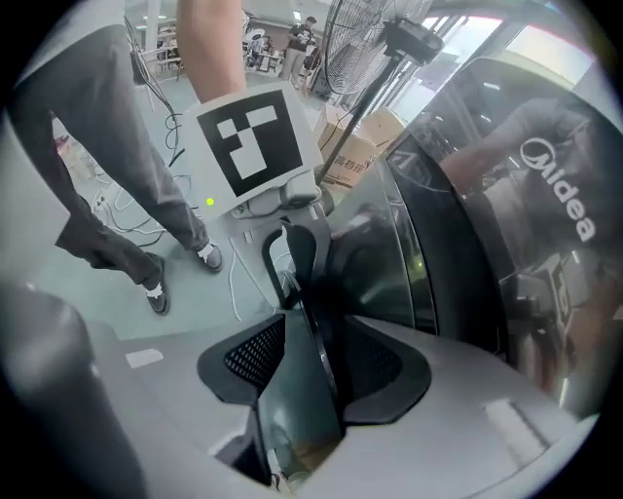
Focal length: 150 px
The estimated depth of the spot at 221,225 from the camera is 11.9cm.
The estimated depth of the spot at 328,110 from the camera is 83.8cm.
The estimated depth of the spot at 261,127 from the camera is 8.0cm.
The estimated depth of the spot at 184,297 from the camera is 55.6cm.
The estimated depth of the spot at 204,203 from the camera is 8.3cm.
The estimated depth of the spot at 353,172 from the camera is 102.2cm.
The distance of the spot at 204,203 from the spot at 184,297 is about 77.7cm.
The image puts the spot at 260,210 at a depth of 12.1cm.
